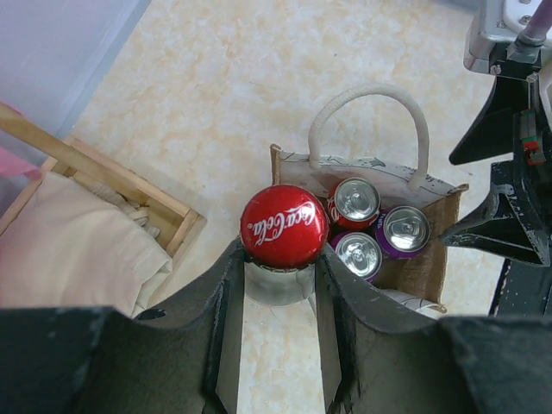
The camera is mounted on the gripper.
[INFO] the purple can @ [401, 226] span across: 6 cm.
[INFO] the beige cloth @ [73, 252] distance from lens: 43 cm.
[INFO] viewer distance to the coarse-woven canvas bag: 39 cm.
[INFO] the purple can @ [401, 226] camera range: 39 cm.
